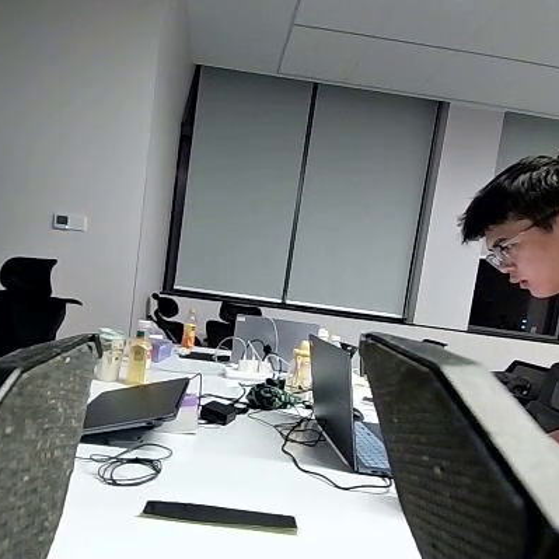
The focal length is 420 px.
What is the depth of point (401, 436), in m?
0.08
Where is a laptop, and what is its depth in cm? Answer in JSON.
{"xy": [346, 422], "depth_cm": 83.7}
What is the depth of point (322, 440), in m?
0.96
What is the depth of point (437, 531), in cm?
6.8
